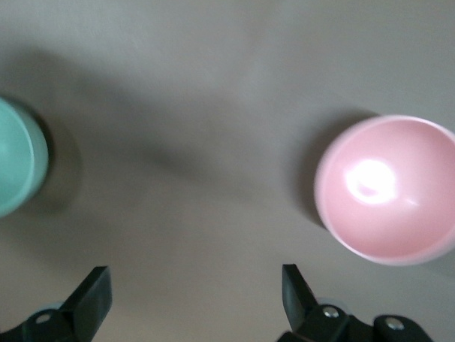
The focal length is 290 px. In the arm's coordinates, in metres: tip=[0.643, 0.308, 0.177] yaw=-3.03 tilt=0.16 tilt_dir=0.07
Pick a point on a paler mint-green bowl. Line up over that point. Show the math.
Paler mint-green bowl: at (10, 142)
Going straight down, the gripper lands at: (229, 198)
Offset right in the image ≈ -0.255 m
Offset up in the image ≈ 0.066 m
Image right, in the arm's axes = (cos(yaw), sin(yaw)) = (cos(-3.03), sin(-3.03)) = (-0.994, -0.111)
Image up, in the arm's axes = (-sin(yaw), cos(yaw)) = (0.111, -0.994)
Move = offset right · image right + offset up · image up = -0.255 · (-0.994, -0.111) + 0.066 · (0.111, -0.994) = (0.261, -0.037) m
New position = tip + move = (0.643, 0.308) + (0.261, -0.037) = (0.904, 0.271) m
Distance to move = √(0.261² + (-0.037)²) = 0.264 m
Lined up already (within 0.02 m)? 0.264 ≥ 0.02, so no
